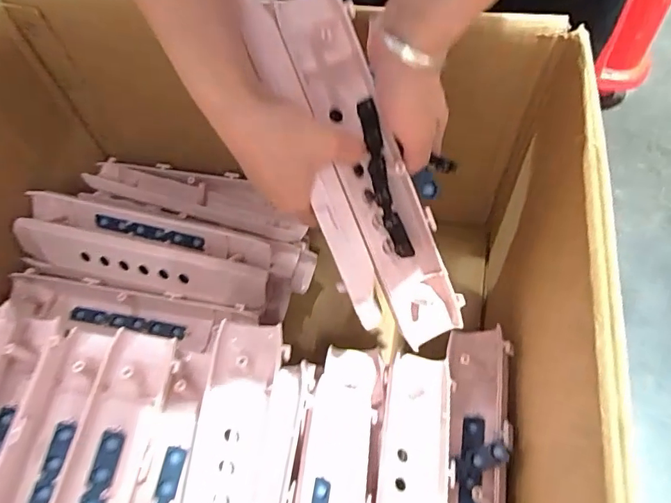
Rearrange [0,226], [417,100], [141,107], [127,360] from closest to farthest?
[417,100] → [127,360] → [0,226] → [141,107]

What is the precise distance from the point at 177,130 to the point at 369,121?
44.7 cm

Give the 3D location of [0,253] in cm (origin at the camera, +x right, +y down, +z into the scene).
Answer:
(-35.1, 0.3, 48.7)

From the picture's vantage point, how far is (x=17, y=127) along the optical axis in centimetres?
50.7

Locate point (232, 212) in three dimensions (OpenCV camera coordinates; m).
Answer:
(-0.134, -0.049, 0.619)

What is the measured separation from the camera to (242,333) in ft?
1.222

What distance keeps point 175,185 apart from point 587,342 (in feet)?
1.609

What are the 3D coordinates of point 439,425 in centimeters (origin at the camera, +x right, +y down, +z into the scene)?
(8.5, 14.4, 39.1)

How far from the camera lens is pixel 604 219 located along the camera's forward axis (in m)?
0.305

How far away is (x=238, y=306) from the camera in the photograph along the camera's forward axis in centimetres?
47.3

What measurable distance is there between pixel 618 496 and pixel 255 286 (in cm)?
33.2

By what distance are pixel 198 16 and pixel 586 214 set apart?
26.7 cm

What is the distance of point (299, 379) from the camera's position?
0.395 m

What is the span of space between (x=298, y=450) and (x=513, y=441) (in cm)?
16.4

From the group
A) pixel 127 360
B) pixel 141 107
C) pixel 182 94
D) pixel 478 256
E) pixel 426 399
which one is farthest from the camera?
pixel 182 94

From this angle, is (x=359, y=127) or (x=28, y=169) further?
(x=28, y=169)

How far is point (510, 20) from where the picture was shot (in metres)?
0.399

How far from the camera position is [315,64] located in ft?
1.223

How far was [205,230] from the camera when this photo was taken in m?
0.510

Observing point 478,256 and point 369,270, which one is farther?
point 478,256

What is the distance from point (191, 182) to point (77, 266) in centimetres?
17.2

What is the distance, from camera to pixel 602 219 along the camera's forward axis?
1.003ft

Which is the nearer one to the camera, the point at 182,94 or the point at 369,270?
the point at 369,270
